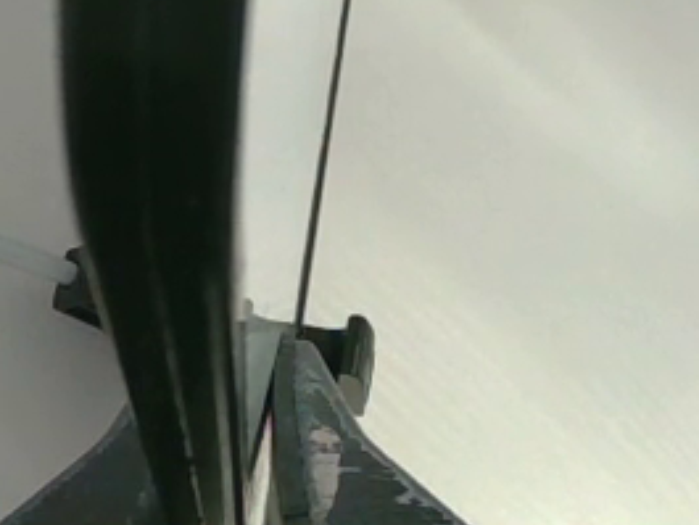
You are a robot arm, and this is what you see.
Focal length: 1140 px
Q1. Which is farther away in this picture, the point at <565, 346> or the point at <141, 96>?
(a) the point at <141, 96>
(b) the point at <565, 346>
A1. (b) the point at <565, 346>

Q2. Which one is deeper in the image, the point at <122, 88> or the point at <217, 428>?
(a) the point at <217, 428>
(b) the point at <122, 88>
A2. (a) the point at <217, 428>

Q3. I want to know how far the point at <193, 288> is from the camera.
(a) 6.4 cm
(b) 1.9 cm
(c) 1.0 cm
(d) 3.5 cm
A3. (a) 6.4 cm

